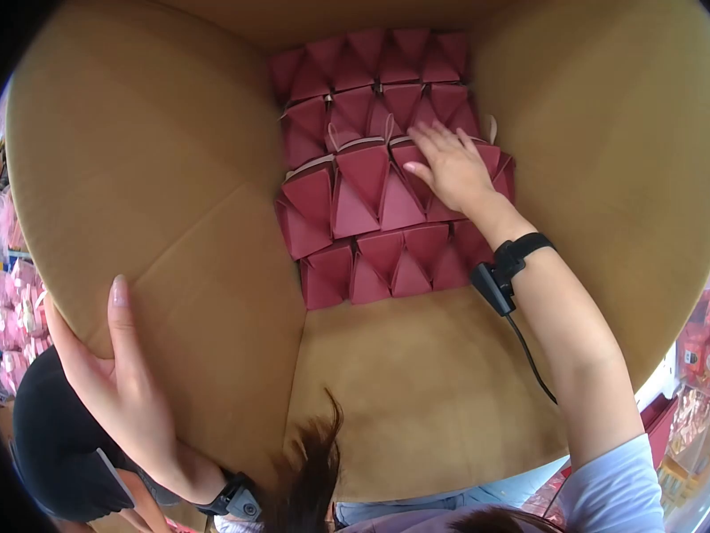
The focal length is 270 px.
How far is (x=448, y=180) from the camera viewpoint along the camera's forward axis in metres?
0.317

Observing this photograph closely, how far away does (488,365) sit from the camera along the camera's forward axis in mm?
341

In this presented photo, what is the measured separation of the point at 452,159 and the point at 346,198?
7.24 inches

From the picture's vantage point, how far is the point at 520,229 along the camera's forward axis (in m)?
0.245

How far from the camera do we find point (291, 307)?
453mm

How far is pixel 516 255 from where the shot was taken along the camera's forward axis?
0.237 meters

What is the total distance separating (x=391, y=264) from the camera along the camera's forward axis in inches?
19.35

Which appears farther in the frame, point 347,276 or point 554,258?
point 347,276

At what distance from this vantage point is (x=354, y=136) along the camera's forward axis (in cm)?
50.4

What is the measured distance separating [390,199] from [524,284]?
0.263m

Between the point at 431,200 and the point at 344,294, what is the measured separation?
238mm

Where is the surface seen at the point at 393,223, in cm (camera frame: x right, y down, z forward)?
(6.3, -7.1, 44.4)

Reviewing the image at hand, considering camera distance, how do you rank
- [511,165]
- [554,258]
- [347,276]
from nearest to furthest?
[554,258]
[511,165]
[347,276]

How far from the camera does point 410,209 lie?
0.433 meters

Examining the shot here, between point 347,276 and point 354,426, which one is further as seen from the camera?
point 347,276

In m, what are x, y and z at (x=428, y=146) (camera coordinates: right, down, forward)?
(0.099, -0.168, 0.344)

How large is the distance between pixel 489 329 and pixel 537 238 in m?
0.209

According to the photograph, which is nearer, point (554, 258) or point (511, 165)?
point (554, 258)

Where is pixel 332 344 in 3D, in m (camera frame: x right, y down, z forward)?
(-0.040, 0.134, 0.456)

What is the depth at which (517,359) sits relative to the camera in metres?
0.327

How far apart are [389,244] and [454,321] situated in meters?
0.175

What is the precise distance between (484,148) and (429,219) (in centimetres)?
15.5

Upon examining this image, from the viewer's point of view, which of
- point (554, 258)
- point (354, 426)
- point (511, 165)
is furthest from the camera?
point (511, 165)
